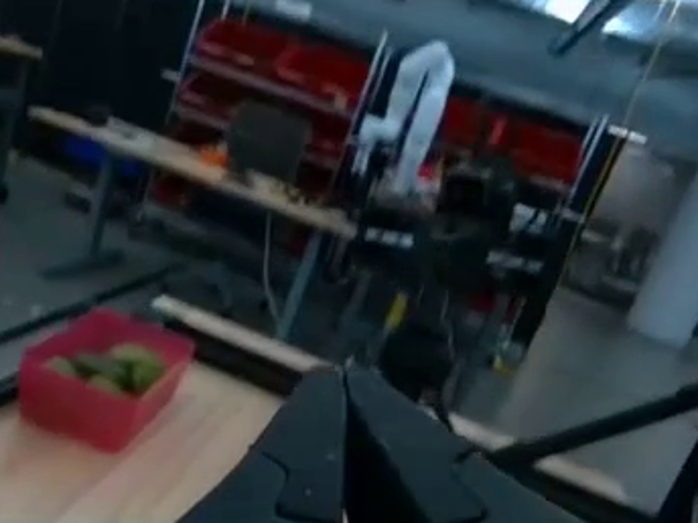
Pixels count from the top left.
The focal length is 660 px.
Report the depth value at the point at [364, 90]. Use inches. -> 161.1 in
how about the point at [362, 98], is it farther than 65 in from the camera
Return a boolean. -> true
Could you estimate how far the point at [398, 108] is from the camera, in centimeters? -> 279.3 cm
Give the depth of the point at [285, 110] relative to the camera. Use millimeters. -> 4010 mm
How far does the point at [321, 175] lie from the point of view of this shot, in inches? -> 150.3 in
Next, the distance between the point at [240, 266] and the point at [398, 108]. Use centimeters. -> 160.2 cm
